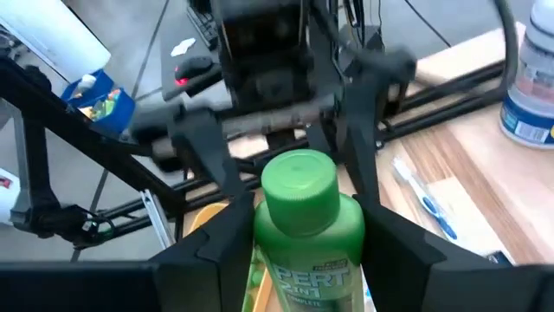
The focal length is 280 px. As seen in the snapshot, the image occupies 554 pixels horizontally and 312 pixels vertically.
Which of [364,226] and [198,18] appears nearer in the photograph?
[364,226]

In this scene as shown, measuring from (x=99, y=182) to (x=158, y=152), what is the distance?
8.425 feet

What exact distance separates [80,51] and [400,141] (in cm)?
418.7

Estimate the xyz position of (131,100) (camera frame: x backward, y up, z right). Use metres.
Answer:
(-2.817, 0.568, -1.476)

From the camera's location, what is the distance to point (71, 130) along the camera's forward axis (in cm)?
39.5

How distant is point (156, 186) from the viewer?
522 millimetres

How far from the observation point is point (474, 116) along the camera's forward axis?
475 mm

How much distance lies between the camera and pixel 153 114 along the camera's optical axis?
16.6 centimetres

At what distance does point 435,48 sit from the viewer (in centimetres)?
179.2

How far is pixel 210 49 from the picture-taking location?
84.3cm

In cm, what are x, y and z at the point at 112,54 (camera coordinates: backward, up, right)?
(-397.1, 146.9, -235.9)

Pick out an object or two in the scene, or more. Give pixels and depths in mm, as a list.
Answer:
- bright green travel bottle (305, 234): 80 mm
- cap (298, 180): 78 mm

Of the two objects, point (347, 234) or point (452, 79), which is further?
point (452, 79)

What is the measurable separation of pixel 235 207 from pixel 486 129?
1.676 feet

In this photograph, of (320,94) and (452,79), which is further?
(452,79)

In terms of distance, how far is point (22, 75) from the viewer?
34.2 cm

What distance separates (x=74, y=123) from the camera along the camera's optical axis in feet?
1.280

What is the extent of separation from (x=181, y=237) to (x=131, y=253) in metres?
1.411
